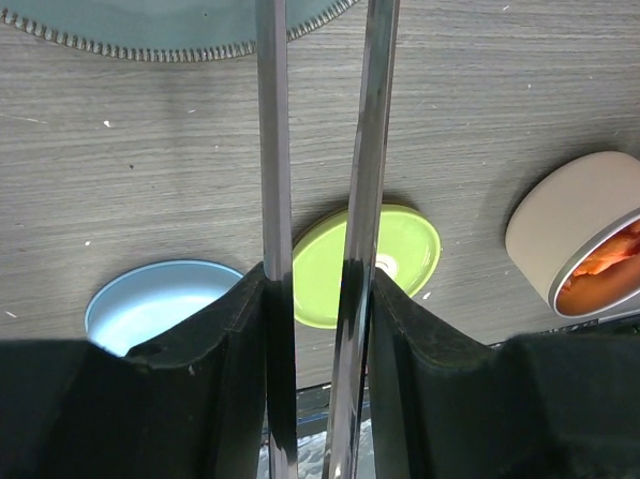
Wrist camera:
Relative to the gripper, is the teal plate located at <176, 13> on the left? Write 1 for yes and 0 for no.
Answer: 1
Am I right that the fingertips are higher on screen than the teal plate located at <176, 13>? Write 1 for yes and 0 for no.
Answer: 0.
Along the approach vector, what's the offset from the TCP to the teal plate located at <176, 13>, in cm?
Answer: It's 6.9 cm.
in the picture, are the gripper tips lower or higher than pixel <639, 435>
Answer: The gripper tips are higher in the picture.
